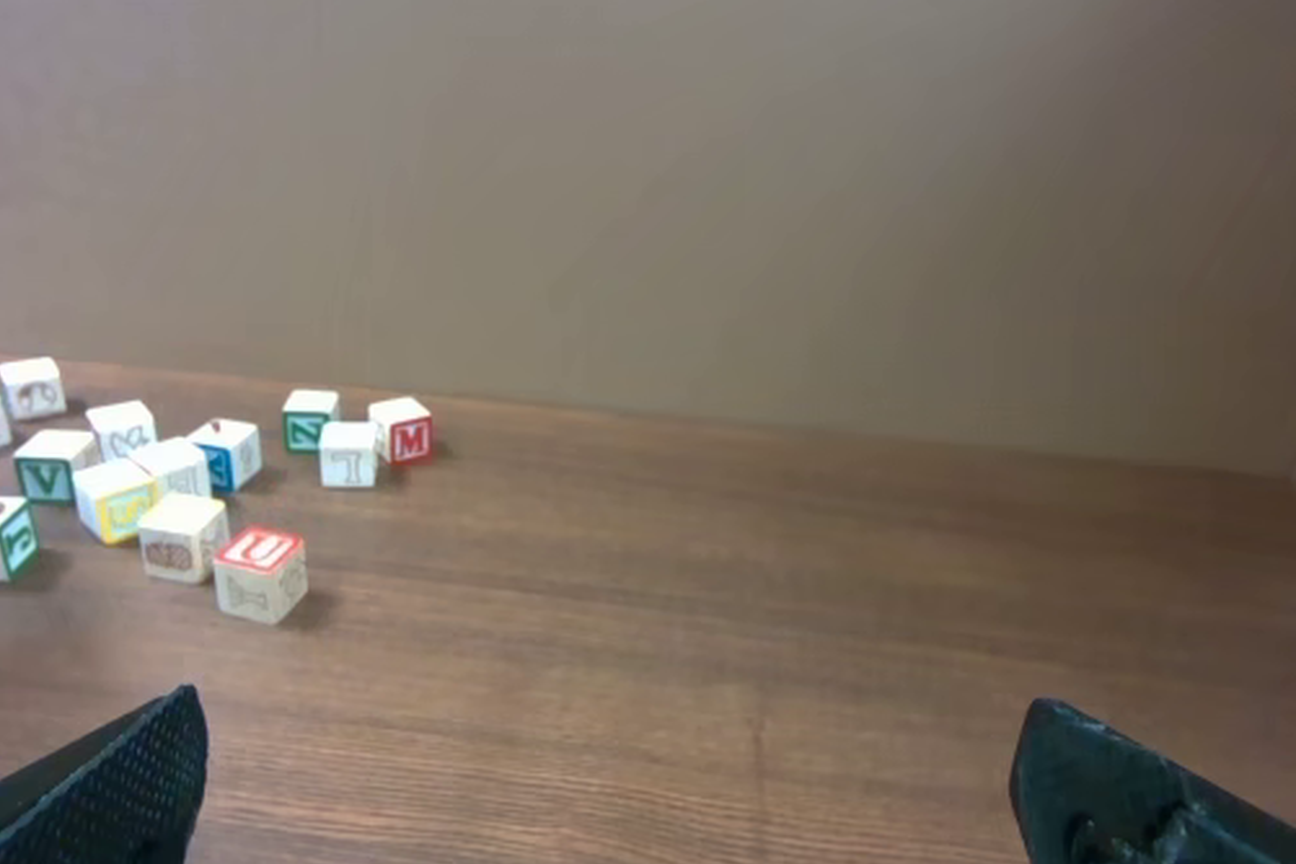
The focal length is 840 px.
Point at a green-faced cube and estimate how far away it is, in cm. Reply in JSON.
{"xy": [58, 451], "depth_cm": 45.3}
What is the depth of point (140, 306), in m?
0.62
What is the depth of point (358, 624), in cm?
39.2
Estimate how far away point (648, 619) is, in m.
0.41
